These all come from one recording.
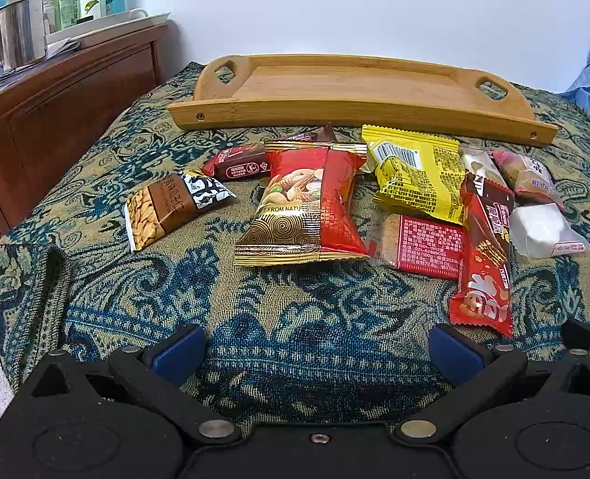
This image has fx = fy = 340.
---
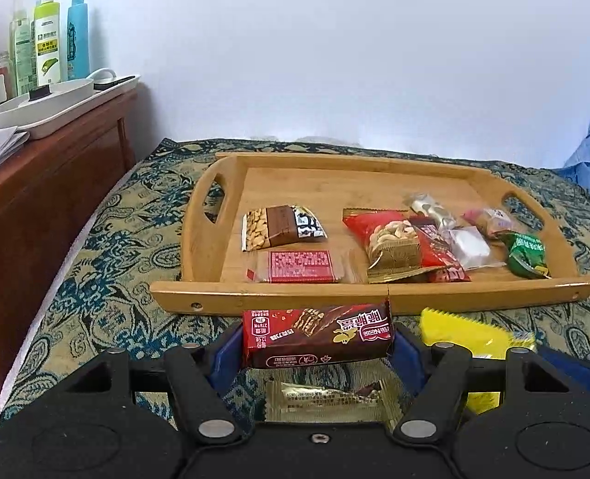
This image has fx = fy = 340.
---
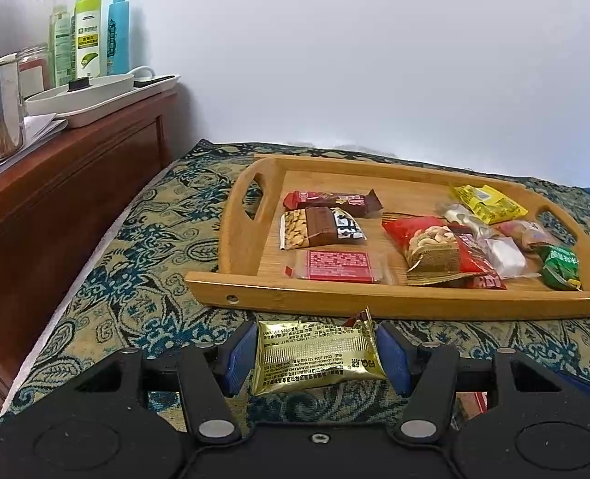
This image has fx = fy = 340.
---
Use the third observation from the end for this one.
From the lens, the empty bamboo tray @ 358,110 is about 27.5 cm away.
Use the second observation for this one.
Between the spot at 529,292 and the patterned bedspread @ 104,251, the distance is 38.2 cm.
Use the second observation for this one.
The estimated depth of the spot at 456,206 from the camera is 36.3 cm.
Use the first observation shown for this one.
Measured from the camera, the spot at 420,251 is 17.0 cm away.
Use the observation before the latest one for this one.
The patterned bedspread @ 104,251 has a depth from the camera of 30.5 cm.
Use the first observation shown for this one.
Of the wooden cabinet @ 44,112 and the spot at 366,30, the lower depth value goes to the wooden cabinet @ 44,112.
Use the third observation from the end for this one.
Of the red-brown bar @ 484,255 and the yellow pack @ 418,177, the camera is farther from the yellow pack.
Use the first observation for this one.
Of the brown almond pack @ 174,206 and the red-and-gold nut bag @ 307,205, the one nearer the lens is the red-and-gold nut bag.
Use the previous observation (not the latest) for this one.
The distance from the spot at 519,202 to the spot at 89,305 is 49.0 cm.
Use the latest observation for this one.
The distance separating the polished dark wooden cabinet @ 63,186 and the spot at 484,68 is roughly 66.4 cm.
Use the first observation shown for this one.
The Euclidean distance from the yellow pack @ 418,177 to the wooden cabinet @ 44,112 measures 38.0 cm.
